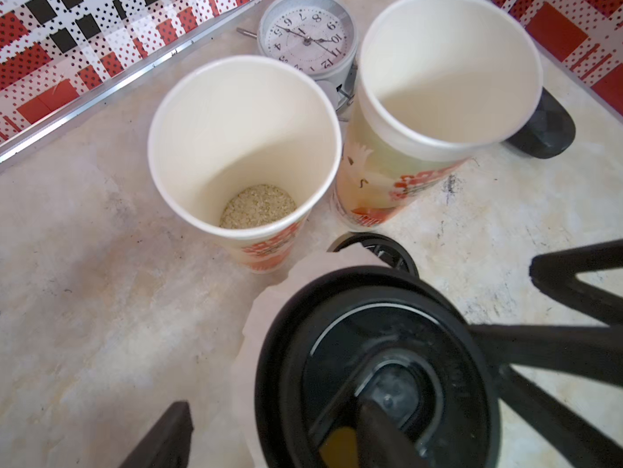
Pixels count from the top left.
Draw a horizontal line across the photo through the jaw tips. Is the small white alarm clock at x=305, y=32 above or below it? above
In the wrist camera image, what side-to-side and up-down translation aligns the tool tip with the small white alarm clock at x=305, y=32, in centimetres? right 3.7 cm; up 13.5 cm
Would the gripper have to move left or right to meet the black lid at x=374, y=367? right
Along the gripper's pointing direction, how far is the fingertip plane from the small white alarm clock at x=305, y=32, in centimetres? approximately 31.0 cm
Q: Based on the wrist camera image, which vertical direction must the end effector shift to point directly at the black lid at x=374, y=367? up
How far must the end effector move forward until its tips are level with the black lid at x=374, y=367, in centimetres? approximately 0.7 cm
